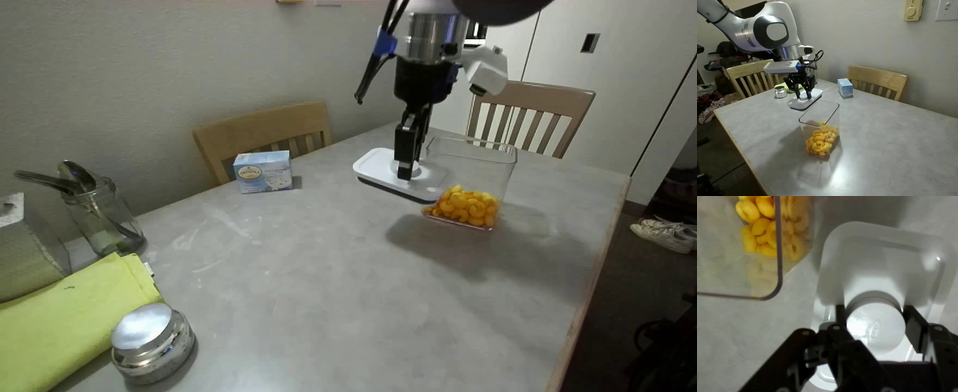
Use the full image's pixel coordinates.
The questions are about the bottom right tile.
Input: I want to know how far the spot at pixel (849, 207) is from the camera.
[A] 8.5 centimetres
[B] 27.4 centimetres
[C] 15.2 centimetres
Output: B
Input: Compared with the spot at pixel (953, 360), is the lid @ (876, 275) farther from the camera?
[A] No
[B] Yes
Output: B
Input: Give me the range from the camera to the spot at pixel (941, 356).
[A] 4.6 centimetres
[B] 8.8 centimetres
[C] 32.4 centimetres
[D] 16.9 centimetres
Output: B
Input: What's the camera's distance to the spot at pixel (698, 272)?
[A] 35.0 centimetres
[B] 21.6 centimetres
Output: A
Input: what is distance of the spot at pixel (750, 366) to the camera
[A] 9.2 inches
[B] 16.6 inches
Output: B
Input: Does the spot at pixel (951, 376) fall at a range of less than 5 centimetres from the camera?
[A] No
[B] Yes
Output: A
